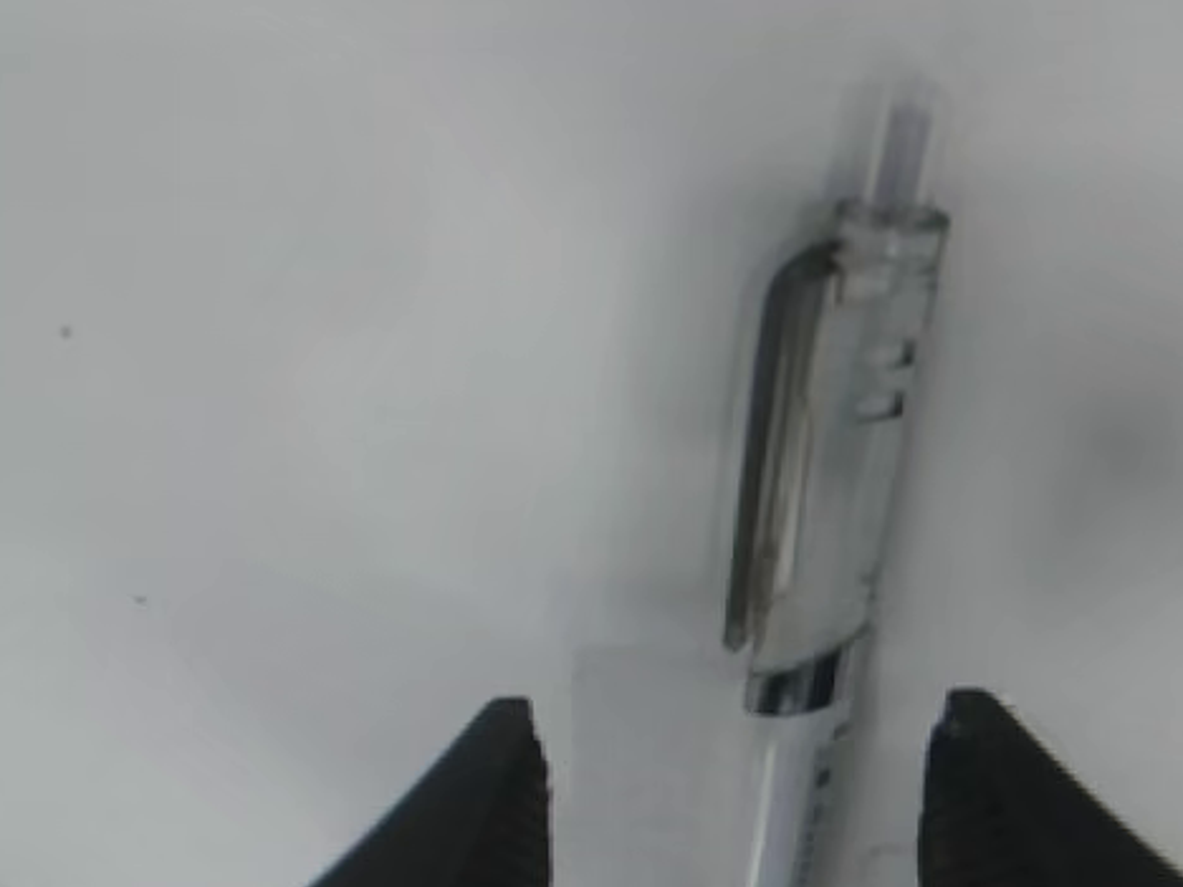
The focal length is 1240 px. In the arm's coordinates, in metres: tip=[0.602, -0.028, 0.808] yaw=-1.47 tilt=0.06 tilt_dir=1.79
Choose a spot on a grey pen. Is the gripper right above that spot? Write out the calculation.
Grey pen: pixel (815, 670)
Going straight down, the gripper lands at: (729, 676)
Error right in the picture ~ 0.009 m
Error up in the picture ~ 0.002 m
Picture right, in the arm's axes = (cos(yaw), sin(yaw)) = (cos(-1.47), sin(-1.47)) = (0.101, -0.995)
Picture up, in the arm's axes = (-sin(yaw), cos(yaw)) = (0.995, 0.101)
Move = error right * picture right + error up * picture up = 0.009 * (0.101, -0.995) + 0.002 * (0.995, 0.101) = (0.003, -0.009) m
New position = tip + move = (0.602, -0.028) + (0.003, -0.009) = (0.605, -0.037) m
Distance to move = sqrt(0.003**2 + (-0.009)**2) = 0.009 m
Lined up (within 0.02 m)? 0.009 < 0.02, so yes
